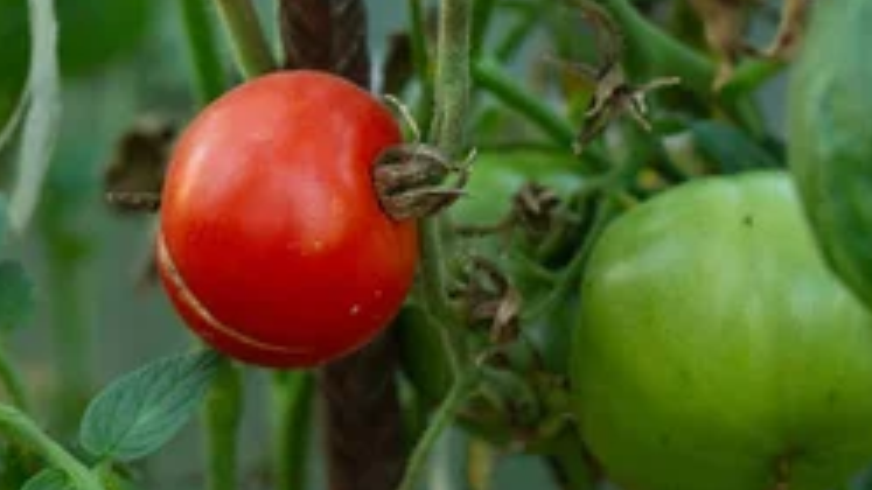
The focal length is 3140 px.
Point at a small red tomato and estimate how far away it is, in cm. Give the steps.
Position in the image: (285, 222)
Endpoints: (278, 365), (288, 75)
Apparent size = sqrt((288 - 278)**2 + (365 - 75)**2) = 290 px
Real size ~ 5.0 cm
Depth = focal length * real size / apparent size = 3140 * 5.0 / 290 = 54.1 cm
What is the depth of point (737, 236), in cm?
58.5
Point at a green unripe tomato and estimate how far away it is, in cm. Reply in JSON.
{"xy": [740, 355], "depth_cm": 58.2}
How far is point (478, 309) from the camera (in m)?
0.590
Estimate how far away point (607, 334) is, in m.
0.599
